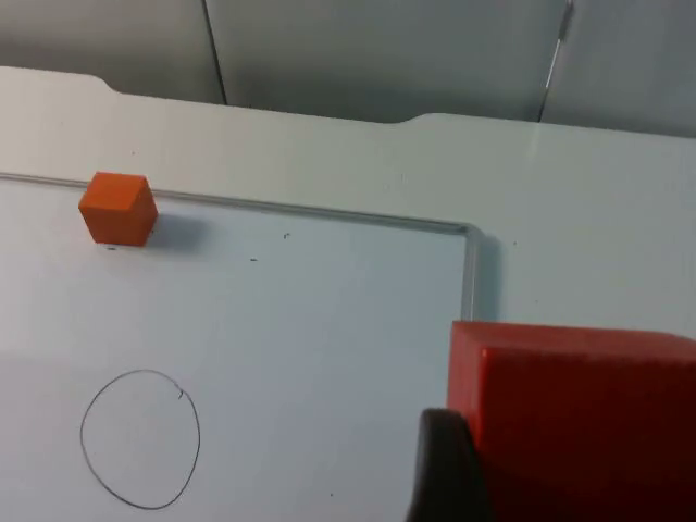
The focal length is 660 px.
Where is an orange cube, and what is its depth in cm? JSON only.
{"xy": [117, 210], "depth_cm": 60.8}
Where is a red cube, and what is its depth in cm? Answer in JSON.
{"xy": [576, 404], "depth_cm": 10.5}
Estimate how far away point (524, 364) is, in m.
0.105
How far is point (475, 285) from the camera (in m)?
0.615
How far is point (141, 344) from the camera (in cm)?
57.7
